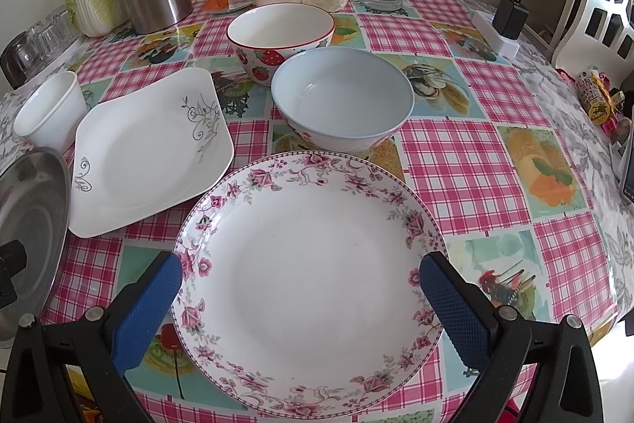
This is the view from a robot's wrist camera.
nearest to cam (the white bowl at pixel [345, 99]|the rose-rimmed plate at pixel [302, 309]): rose-rimmed plate
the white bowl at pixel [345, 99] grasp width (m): 0.11
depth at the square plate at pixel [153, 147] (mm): 248
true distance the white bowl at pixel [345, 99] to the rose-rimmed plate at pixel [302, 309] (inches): 7
